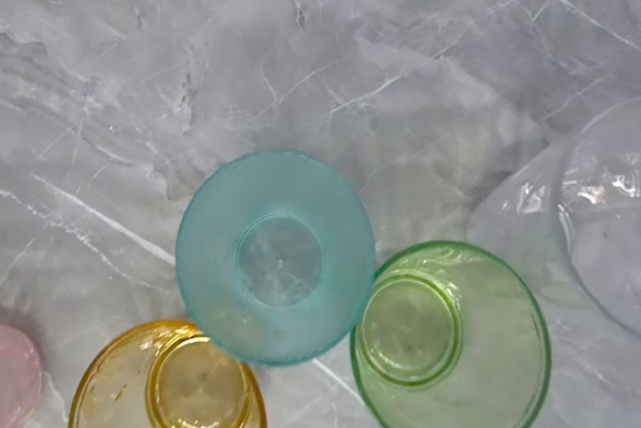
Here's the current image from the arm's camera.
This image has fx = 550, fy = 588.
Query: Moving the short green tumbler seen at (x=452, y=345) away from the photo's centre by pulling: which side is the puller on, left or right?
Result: right
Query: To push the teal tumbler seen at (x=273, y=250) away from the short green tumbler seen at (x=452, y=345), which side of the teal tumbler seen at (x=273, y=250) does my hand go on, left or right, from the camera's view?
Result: right
